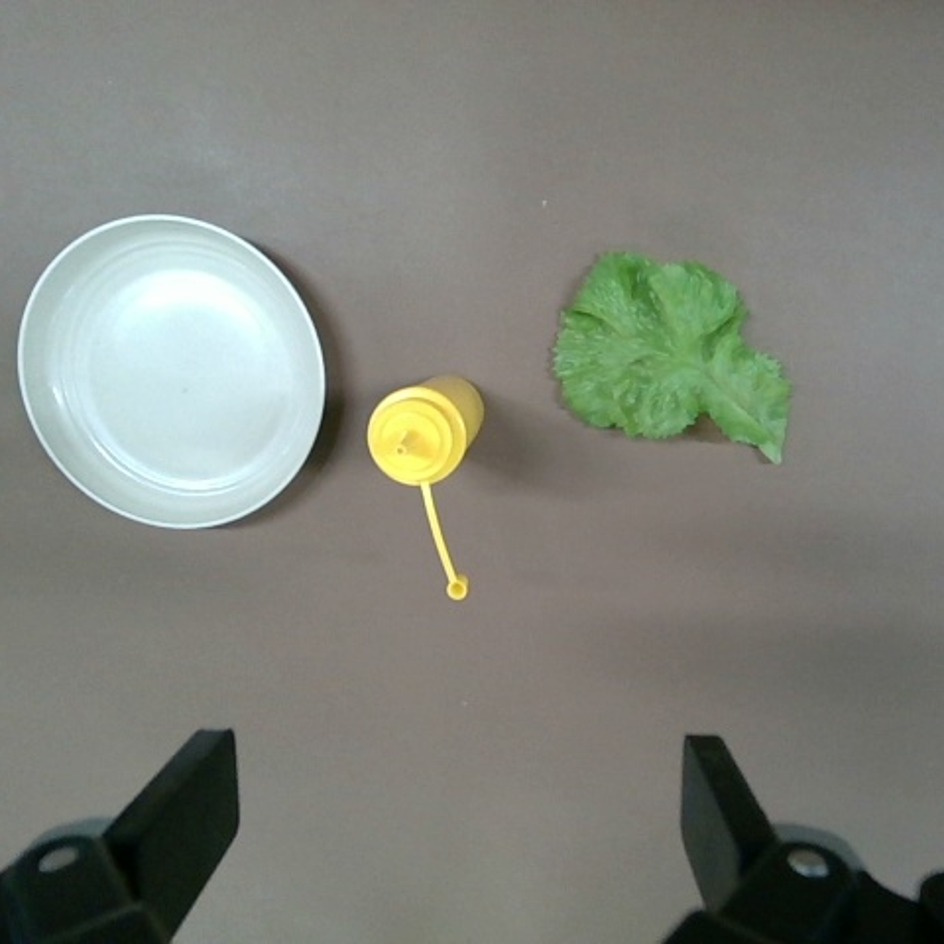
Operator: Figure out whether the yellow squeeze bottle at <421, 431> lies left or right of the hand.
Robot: Left.
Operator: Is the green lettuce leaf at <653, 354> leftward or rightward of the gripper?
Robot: Right.
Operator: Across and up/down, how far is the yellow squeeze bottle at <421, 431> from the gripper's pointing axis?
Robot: Left: 0.031 m and up: 0.058 m.
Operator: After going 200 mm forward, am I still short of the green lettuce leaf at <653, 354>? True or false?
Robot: True.
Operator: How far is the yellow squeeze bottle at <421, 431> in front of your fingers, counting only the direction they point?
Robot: 0.198 m.
